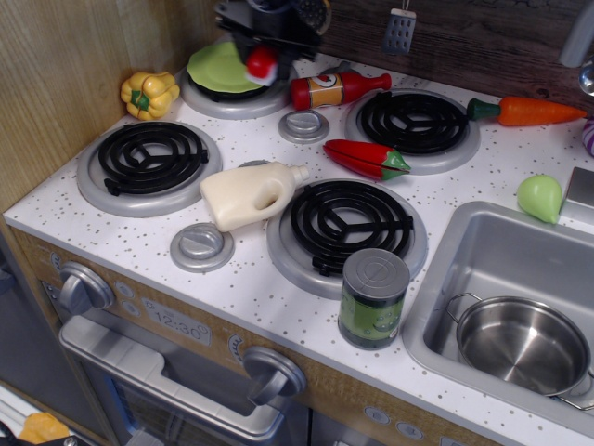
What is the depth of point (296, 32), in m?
0.516
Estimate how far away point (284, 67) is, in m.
0.553
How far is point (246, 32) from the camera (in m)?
0.532
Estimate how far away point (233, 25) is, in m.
0.532
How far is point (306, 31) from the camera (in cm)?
51.7
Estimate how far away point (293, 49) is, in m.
0.528
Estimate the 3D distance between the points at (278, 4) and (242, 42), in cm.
8.0
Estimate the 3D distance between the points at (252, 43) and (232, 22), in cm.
4.5
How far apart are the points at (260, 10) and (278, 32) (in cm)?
4.1
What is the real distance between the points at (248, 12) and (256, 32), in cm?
2.1
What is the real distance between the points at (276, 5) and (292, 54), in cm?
6.9
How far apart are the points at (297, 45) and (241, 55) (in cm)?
6.4
